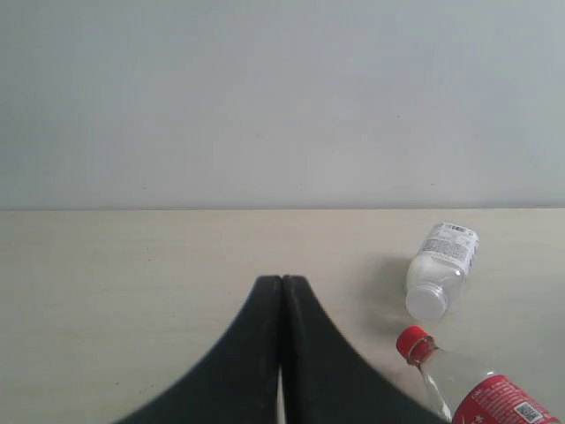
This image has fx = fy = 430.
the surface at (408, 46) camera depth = 656 millimetres
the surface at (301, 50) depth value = 631 millimetres
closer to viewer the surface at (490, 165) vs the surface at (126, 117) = The surface at (126, 117)
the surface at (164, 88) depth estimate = 622 millimetres
